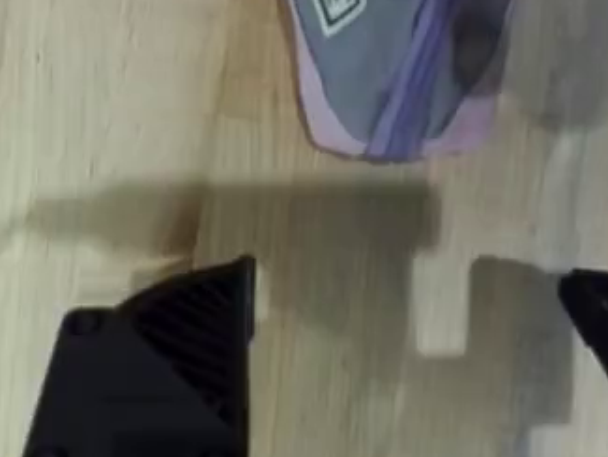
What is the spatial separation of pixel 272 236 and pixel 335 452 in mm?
93

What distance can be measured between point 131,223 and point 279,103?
80 mm

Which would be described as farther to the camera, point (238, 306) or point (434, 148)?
point (434, 148)

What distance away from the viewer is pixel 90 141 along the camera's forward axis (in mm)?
280

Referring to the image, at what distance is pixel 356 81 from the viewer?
0.797 feet

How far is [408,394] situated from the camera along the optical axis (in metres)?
0.286

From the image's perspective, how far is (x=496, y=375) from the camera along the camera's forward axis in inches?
11.39

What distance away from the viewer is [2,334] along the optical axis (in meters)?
0.273

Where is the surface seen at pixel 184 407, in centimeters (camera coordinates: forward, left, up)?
(13.6, 2.4, -3.6)

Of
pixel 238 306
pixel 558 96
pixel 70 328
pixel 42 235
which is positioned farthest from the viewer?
pixel 558 96

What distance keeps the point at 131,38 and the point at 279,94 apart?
0.066 meters

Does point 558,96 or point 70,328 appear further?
point 558,96

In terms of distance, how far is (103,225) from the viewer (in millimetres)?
279

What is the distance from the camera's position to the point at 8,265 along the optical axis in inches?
10.82

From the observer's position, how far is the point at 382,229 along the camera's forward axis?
288 mm

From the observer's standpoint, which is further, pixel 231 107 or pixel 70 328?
pixel 231 107

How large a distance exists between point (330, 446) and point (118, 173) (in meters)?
0.144

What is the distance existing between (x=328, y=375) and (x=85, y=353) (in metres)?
0.150

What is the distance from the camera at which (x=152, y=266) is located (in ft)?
0.917

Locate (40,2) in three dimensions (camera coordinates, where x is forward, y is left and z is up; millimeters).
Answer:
(281, 111, 94)

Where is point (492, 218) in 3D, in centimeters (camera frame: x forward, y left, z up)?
(29.2, -7.9, 0.4)

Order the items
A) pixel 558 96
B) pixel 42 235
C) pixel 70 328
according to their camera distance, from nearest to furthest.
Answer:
pixel 70 328 → pixel 42 235 → pixel 558 96

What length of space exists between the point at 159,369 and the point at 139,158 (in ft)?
0.503
